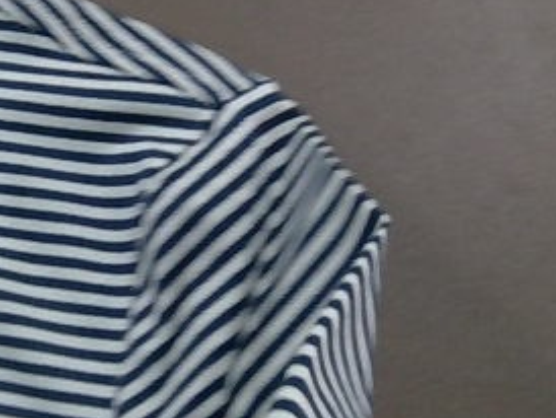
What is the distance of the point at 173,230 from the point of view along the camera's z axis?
0.240m

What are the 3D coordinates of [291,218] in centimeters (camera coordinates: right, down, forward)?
(0.3, 0.2, 23.6)

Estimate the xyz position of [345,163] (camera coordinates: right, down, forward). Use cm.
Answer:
(1.8, -1.2, 25.7)

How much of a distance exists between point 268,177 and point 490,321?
0.066 metres

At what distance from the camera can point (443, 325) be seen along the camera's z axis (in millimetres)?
243

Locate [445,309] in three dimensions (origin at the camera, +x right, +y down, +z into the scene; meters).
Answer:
(0.042, 0.026, 0.244)

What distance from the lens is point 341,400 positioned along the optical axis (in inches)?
7.66

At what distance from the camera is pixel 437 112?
260 mm

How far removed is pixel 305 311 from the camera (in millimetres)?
226

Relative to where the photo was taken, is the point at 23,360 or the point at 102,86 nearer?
the point at 23,360

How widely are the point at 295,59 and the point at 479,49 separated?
0.161ft

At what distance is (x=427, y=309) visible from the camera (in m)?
0.245

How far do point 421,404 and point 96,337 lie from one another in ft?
0.275

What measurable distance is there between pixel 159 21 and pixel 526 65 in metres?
0.102

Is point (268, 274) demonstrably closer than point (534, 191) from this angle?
Yes

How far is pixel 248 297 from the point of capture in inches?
9.13

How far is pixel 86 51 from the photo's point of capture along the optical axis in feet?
0.868

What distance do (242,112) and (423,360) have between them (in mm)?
78

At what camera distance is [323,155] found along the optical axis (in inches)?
9.51

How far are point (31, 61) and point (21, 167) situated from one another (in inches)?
1.24
